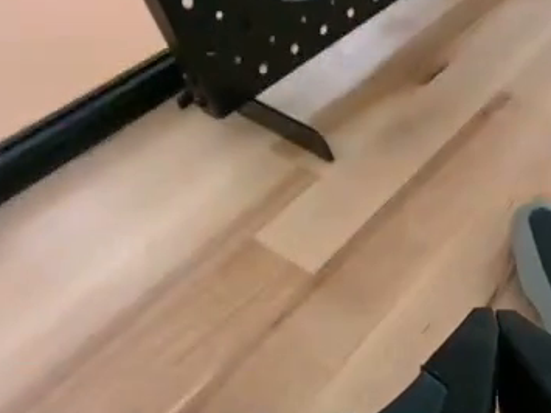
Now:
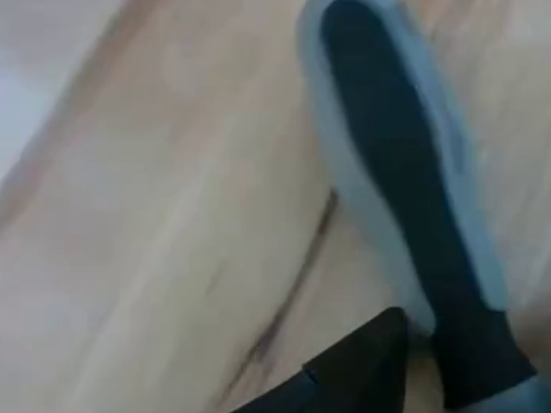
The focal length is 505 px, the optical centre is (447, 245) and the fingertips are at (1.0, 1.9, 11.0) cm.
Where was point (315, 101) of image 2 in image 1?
[519, 245]
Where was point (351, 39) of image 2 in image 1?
[542, 223]
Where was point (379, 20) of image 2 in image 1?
out of view
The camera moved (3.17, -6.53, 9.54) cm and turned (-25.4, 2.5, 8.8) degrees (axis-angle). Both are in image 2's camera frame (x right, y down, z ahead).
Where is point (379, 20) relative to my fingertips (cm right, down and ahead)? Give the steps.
Match in image 1: out of view, so can't triangulate
Depth by eye: about 9.8 cm
Right of the camera = (x - centre x) * depth / focal length = (379 - 447) * 9.8 / 505 = -1.3 cm
Down from the camera = (y - centre y) * depth / focal length = (20 - 245) * 9.8 / 505 = -4.4 cm
From the fingertips = (right, down, depth) - fingertips = (-1.3, -4.4, 9.8) - (1.0, 1.9, 11.0) = (-2.3, -6.3, -1.2) cm
If I closed now, would that point be between the fingertips? no
